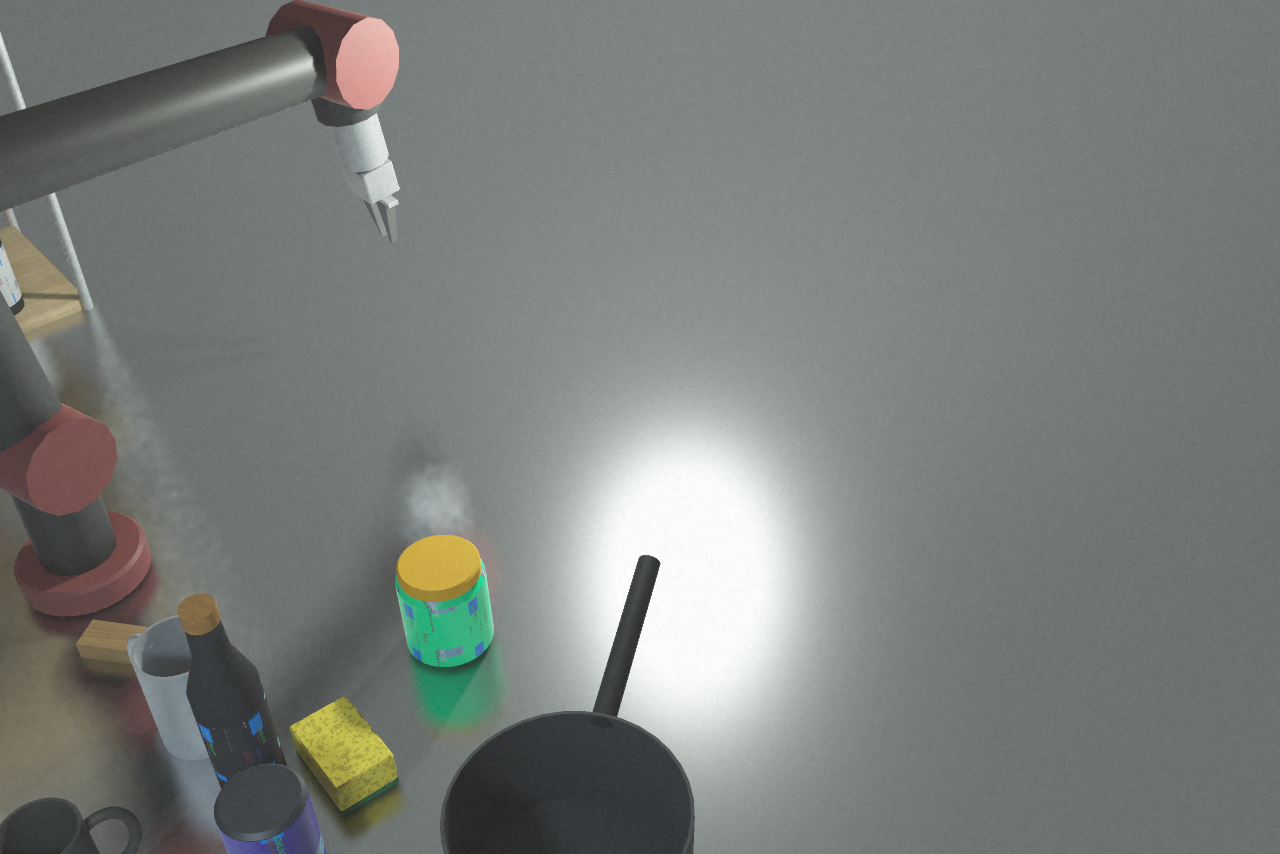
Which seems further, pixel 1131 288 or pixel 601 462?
pixel 1131 288

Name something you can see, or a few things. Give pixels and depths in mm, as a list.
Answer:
- sponge (344, 755): 1178 mm
- bottle (226, 695): 1094 mm

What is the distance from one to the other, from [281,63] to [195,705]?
2.234 feet

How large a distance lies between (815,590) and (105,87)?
2.814 ft

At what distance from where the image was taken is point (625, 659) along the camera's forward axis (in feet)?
3.763

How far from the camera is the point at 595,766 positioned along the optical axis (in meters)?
1.152

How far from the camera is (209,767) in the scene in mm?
1221

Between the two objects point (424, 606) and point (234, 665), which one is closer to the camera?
point (234, 665)

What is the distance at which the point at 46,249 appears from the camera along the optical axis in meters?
1.971

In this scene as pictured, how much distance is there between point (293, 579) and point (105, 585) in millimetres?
188

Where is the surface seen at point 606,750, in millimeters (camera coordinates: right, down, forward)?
(-29, 278, 1135)

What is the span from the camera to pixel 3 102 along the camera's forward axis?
2.387 metres

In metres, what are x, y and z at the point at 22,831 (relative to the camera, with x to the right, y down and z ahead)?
(-0.502, 0.329, 1.072)

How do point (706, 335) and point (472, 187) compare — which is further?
point (472, 187)

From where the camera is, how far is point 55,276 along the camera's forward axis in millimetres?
1877

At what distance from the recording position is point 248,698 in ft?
3.634

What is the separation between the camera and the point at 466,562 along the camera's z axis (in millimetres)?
1270

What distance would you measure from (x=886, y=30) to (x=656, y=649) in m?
1.627
